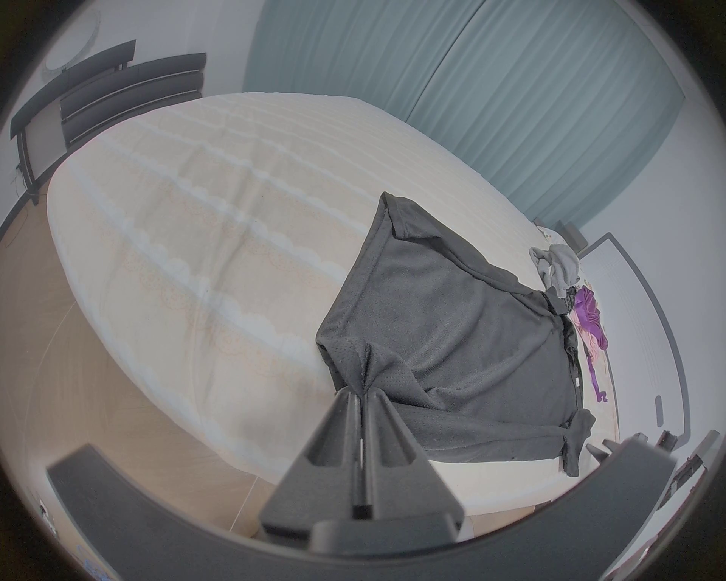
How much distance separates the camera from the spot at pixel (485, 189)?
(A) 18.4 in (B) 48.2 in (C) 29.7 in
C
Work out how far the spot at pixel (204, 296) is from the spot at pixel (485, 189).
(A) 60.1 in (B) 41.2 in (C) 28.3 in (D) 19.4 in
B
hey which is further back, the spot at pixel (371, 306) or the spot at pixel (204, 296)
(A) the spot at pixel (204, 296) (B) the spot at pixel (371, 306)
B
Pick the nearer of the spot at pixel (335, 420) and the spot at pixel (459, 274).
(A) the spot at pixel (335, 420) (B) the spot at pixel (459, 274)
A
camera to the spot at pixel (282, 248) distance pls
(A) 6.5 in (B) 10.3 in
A
